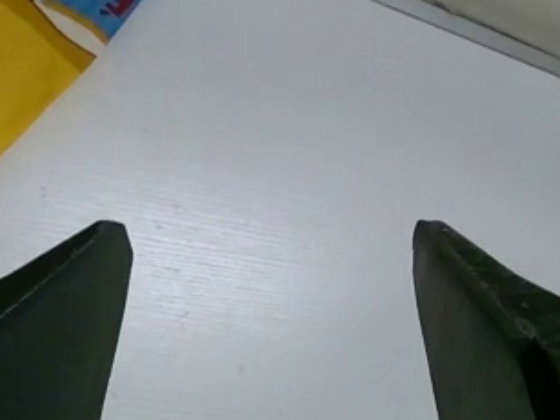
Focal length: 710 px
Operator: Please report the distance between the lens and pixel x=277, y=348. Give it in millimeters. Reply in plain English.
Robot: The depth of pixel x=277, y=348 is 501 mm.
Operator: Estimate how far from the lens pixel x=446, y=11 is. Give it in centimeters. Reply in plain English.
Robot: The range from the camera to pixel x=446, y=11 is 68.0 cm.
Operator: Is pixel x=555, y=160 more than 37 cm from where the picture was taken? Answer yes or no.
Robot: yes
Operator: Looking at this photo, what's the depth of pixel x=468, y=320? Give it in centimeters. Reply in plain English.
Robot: The z-distance from the camera to pixel x=468, y=320 is 10.4 cm.
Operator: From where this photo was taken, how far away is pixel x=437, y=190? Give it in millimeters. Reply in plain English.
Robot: Seen from the camera, pixel x=437, y=190 lies at a depth of 611 mm.
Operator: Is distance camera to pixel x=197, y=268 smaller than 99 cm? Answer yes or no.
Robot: yes
